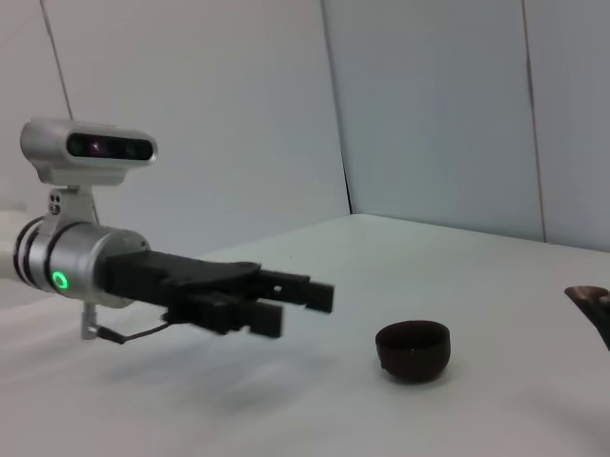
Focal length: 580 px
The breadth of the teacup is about 5.3 centimeters.
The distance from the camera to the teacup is 40.5 centimeters.
